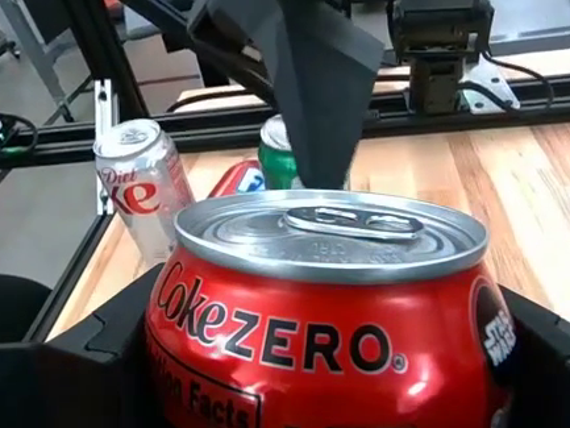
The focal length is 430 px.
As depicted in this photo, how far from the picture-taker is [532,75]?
1.661 ft

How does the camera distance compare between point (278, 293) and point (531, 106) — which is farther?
point (531, 106)

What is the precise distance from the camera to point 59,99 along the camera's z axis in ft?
8.325

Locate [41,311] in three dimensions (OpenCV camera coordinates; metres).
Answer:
(-0.218, 0.087, 0.374)

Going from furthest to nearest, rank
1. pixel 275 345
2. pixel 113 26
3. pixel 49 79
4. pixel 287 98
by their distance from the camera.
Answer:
pixel 49 79 > pixel 113 26 > pixel 287 98 > pixel 275 345

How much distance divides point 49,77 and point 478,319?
2949 millimetres

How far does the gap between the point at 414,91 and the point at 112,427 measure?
48.5 centimetres

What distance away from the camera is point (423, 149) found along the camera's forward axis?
47.3 cm

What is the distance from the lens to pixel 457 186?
0.420 metres

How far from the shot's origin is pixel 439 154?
460mm

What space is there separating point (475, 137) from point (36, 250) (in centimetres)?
174.1

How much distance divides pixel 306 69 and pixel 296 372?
102 millimetres

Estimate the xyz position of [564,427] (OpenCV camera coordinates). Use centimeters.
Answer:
(4.1, 3.1, 6.3)

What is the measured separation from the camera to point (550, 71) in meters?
0.539

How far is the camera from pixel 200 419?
0.065 metres

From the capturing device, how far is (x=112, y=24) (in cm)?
45.0

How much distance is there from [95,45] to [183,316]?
0.467 metres

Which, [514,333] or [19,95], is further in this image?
[19,95]

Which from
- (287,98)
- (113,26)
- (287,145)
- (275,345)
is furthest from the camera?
(113,26)

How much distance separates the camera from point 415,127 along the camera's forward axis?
0.490 meters

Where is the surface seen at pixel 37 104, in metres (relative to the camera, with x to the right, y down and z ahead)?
(-1.534, -0.677, 2.578)

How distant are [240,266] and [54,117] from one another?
2.777 m

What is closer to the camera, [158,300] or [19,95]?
[158,300]
